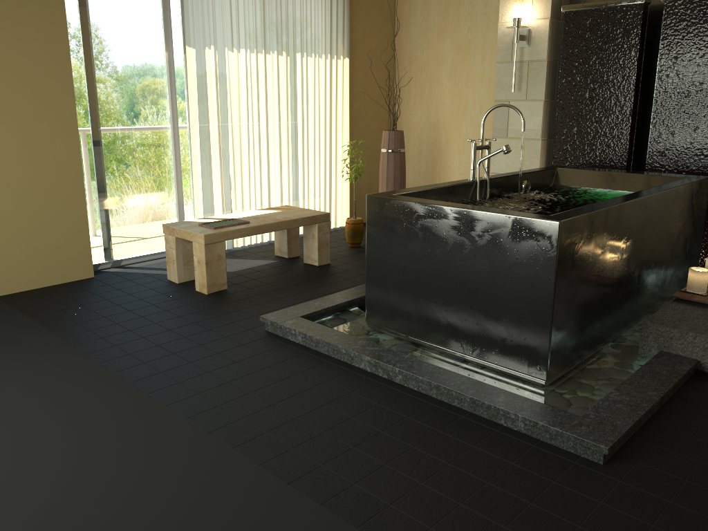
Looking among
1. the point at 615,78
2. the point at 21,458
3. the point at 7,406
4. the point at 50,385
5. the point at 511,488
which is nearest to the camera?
the point at 511,488

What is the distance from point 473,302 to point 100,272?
116 inches

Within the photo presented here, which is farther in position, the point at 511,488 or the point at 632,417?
the point at 632,417

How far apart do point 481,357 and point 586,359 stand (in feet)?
1.75

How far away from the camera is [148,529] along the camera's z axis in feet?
5.91

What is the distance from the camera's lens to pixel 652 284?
346 cm

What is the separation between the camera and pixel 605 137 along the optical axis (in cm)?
465

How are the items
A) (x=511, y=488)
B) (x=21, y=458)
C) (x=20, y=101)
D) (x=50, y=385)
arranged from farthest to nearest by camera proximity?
(x=20, y=101) → (x=50, y=385) → (x=21, y=458) → (x=511, y=488)

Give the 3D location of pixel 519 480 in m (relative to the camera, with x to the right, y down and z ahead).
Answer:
(0.55, 0.74, 2.03)

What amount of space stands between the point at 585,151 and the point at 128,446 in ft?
13.0

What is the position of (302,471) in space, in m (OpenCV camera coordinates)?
(-0.17, 0.73, 2.08)

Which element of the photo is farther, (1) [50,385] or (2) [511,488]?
(1) [50,385]

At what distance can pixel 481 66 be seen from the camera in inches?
221

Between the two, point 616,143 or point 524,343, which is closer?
point 524,343

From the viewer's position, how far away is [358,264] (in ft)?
15.5

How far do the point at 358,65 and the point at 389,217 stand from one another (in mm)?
3291

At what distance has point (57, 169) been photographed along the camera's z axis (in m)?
4.09

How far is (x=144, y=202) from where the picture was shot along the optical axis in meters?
4.76

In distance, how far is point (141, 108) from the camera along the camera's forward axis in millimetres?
4618

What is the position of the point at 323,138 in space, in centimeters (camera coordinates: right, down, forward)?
(-29, -110, 574)

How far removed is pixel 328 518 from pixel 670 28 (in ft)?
13.2

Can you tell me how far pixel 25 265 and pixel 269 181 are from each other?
2.06 metres

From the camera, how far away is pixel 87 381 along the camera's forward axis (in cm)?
276
